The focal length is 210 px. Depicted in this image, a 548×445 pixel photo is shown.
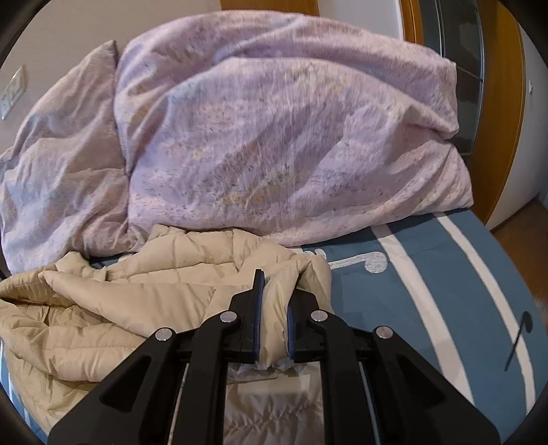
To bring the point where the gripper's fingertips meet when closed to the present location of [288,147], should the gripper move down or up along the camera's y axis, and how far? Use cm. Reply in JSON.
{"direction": "up", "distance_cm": 11.2}

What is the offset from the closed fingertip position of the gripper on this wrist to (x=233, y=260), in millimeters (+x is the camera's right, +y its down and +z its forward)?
(-46, 5, 102)

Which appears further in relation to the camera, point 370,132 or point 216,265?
point 216,265

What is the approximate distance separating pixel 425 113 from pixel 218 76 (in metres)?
0.253

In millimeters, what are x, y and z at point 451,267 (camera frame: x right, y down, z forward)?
(233, 59, 199)

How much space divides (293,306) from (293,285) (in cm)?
1.6

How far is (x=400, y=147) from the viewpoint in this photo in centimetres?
19.9

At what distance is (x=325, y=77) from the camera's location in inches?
6.62

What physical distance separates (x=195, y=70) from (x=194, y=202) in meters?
0.161

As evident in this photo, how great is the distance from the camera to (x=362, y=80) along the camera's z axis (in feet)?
0.555

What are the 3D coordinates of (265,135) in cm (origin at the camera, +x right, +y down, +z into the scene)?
(-0.7, -8.5, 19.2)

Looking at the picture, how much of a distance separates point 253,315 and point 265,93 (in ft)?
0.616

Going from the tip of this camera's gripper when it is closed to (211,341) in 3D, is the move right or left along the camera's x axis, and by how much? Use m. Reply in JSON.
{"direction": "left", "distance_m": 0.022}

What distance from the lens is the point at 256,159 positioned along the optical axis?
0.207m

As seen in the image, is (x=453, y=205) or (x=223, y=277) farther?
(x=453, y=205)

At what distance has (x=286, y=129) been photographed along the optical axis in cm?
19.0

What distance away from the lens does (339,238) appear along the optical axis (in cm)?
26.5

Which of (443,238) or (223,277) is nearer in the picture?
(223,277)

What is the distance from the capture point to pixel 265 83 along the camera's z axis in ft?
0.560

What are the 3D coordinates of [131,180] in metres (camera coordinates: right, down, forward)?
(-0.214, -0.064, 0.262)

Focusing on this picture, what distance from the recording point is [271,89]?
0.174 m

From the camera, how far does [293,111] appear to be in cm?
18.0

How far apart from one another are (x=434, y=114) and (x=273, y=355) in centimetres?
34.1

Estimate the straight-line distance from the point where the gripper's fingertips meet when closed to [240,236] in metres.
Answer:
0.125

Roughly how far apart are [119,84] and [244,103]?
20.6cm
